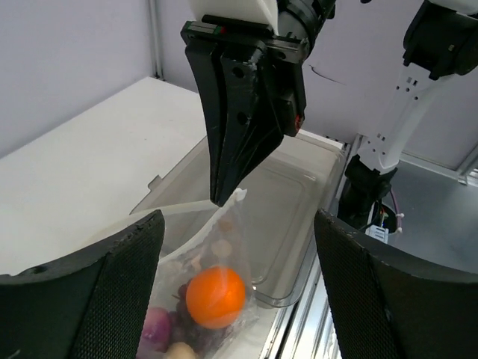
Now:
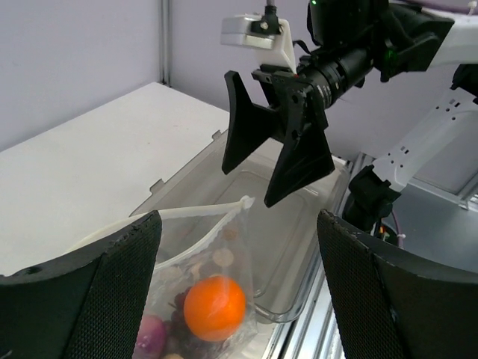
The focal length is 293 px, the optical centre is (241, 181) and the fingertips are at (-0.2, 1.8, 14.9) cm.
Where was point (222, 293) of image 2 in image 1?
[221, 283]
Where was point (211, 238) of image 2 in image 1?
[206, 232]
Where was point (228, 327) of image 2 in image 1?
[229, 315]
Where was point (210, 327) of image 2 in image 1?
[211, 316]
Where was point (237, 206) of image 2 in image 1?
[230, 199]
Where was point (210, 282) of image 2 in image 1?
[209, 273]
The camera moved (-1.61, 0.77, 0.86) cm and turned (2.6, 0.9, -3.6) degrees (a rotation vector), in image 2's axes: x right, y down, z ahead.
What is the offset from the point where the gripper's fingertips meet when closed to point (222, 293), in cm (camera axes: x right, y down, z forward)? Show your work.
Match in image 1: (221, 283)
Lens distortion: small
With the camera's turn undone = (221, 283) rotated by (-2.6, -0.9, 3.6) degrees = (209, 297)
Parallax in x = 209 - 222 = -13 px
Pixels from centre = 209 - 241 = -32 px
Depth = (focal length × move right - pixels from centre × move ahead) / parallax = (293 × (-1.61) - (-32) × 0.86) / (-13) = (-471.73 - (-27.52)) / (-13) = -444.21 / (-13) = 34.2 cm
Right of the camera = (x - centre x) × depth / focal length = (222 - 241) × 34.2 / 293 = -2.2 cm
Down from the camera = (y - centre y) × depth / focal length = (293 - 181) × 34.2 / 293 = 13.1 cm
Offset = (right, down, depth) - fingertips = (-2.2, 13.1, 34.2) - (-0.2, 1.8, 14.9) = (-2.0, 11.3, 19.3) cm
Between the fingers? no
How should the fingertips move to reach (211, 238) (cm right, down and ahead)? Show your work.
Match in image 1: (206, 232)
Lens distortion: small
With the camera's turn undone = (206, 232) rotated by (-2.6, -0.9, 3.6) degrees = (197, 243)
Parallax in x = 197 - 211 = -14 px
Pixels from centre = 197 - 241 = -44 px
Depth = (focal length × move right - pixels from centre × move ahead) / parallax = (293 × (-1.61) - (-44) × 0.86) / (-14) = (-471.73 - (-37.84)) / (-14) = -433.89 / (-14) = 31.0 cm
Right of the camera = (x - centre x) × depth / focal length = (211 - 241) × 31.0 / 293 = -3.2 cm
Down from the camera = (y - centre y) × depth / focal length = (238 - 181) × 31.0 / 293 = 6.0 cm
Offset = (right, down, depth) - fingertips = (-3.2, 6.0, 31.0) - (-0.2, 1.8, 14.9) = (-3.0, 4.2, 16.1) cm
Between the fingers? no
